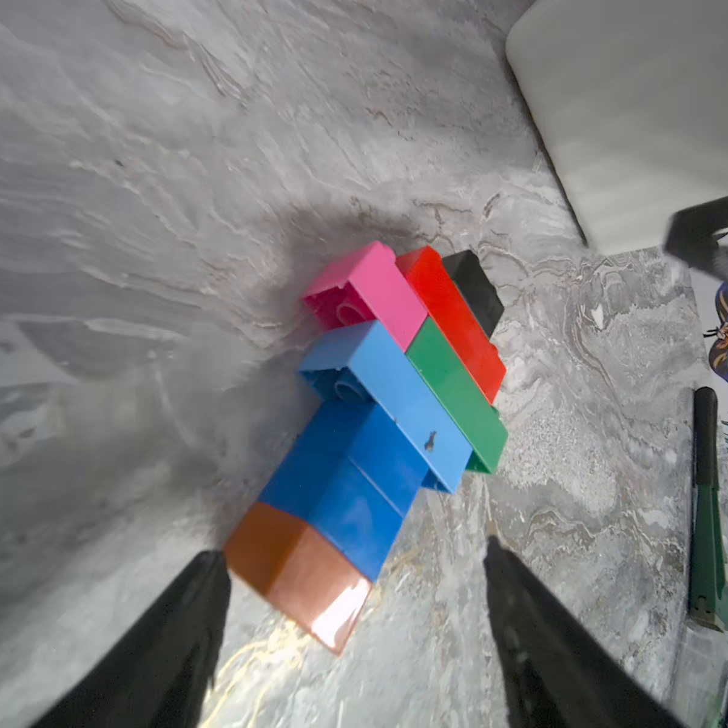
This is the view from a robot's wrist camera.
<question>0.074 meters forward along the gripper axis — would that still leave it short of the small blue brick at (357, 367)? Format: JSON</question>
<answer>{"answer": false}</answer>
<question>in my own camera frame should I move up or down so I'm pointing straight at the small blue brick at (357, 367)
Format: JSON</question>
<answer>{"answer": "up"}</answer>
